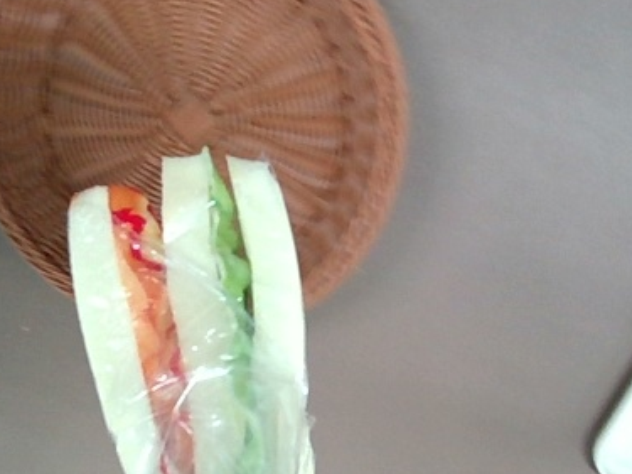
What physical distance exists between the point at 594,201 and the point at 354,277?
7.17 inches

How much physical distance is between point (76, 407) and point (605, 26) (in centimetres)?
50.0

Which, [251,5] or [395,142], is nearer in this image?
[395,142]

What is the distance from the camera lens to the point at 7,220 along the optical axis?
453 mm

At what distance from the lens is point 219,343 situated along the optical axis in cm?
13.0

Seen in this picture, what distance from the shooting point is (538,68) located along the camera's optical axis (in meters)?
0.451

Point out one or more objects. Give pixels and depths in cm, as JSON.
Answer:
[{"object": "basket", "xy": [181, 48], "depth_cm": 45.7}, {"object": "sandwich", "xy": [198, 350], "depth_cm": 12.9}]

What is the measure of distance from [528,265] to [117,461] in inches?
15.04

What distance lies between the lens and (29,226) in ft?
1.516

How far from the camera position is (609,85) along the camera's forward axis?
451 mm

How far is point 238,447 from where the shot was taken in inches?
4.69

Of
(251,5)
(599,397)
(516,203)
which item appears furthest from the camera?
(599,397)

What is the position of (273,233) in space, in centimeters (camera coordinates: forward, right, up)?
(15.0, -1.0, 0.1)

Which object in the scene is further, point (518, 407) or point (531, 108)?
point (518, 407)

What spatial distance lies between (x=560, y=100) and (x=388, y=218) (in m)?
0.144

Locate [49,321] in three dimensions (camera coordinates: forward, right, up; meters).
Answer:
(0.529, -0.217, -0.069)

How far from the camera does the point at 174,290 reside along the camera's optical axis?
0.136 metres

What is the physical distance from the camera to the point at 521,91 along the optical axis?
45.6 cm
